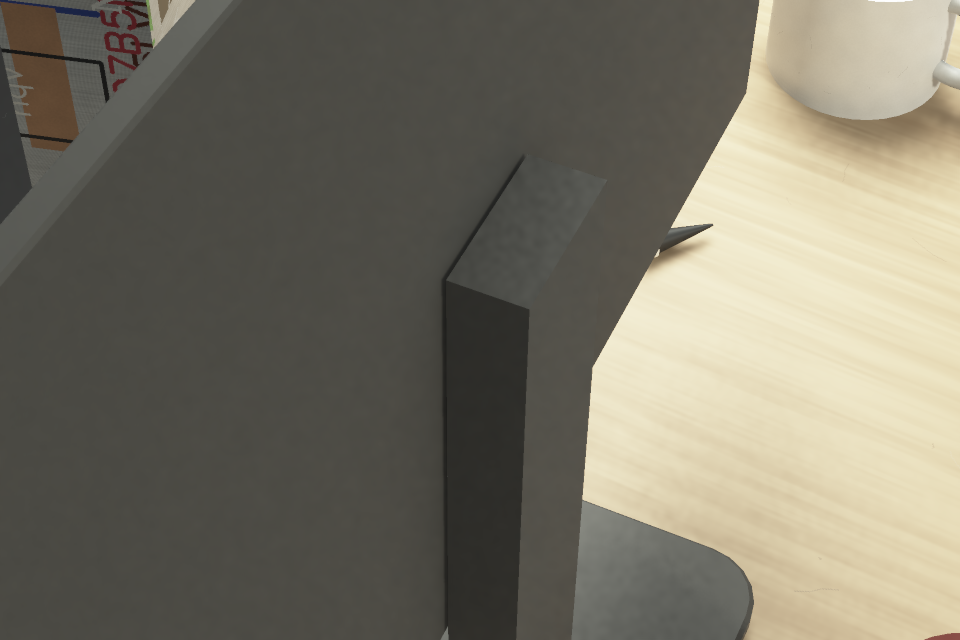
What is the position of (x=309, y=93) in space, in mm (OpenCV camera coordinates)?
(-36, -48, 422)

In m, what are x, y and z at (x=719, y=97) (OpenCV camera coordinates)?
(0.097, -0.090, 0.815)

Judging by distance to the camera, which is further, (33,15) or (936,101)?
(936,101)

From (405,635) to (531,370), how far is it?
0.387 ft

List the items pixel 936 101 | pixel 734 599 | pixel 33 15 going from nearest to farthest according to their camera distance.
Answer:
pixel 33 15
pixel 734 599
pixel 936 101

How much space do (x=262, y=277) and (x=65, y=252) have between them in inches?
3.49

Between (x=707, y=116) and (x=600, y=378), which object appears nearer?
(x=707, y=116)

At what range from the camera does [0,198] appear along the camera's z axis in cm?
206.5

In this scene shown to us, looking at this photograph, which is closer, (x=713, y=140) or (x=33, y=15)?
(x=33, y=15)

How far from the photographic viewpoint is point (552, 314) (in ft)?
1.86

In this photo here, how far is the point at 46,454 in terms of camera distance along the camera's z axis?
0.36 meters

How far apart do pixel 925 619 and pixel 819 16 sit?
0.31 meters

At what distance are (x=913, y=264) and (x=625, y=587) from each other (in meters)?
0.24

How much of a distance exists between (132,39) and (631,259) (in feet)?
0.70

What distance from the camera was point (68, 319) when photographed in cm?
35.5

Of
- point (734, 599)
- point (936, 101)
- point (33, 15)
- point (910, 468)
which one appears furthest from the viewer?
point (936, 101)

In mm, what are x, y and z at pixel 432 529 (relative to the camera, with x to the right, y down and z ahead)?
(-15, 65, 625)

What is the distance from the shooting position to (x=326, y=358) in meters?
0.48

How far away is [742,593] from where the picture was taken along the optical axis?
0.80 m

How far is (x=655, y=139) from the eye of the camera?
0.73 metres

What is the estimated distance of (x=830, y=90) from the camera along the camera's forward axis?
994 mm

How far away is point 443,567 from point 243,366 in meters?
0.23

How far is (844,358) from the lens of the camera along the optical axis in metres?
0.90
